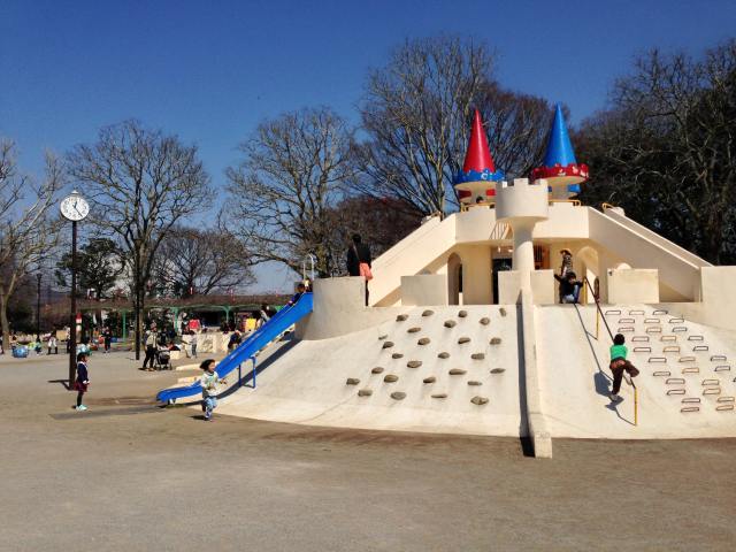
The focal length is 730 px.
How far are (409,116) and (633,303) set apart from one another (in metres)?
21.7

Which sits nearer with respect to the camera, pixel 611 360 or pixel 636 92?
pixel 611 360

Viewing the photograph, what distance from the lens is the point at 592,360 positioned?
565 inches

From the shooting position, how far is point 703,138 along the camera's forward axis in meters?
33.8

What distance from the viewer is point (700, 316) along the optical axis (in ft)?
50.9

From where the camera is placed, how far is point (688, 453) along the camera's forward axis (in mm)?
10914

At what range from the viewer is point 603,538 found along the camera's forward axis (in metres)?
6.77

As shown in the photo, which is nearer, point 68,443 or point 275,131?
point 68,443

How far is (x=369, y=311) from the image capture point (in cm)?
1775

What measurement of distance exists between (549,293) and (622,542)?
33.9ft

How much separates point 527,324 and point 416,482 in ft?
22.8

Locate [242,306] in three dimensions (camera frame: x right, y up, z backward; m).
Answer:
(-9.13, -2.21, -53.12)

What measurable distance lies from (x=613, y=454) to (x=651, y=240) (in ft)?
29.5

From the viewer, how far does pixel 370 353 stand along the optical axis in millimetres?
16359

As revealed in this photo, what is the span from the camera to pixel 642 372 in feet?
46.4

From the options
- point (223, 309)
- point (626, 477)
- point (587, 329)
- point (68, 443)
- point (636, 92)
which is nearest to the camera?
point (626, 477)

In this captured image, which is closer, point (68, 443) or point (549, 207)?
point (68, 443)

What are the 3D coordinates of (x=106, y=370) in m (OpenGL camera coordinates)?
(-9.55, -3.46, -26.73)

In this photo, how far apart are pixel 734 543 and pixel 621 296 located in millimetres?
10307

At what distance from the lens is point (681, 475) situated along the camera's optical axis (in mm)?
9539

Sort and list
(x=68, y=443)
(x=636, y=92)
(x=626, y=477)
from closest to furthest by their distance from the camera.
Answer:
(x=626, y=477), (x=68, y=443), (x=636, y=92)

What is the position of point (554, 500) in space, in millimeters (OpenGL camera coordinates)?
(2091, -2516, -8195)

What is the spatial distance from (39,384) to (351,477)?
15991mm
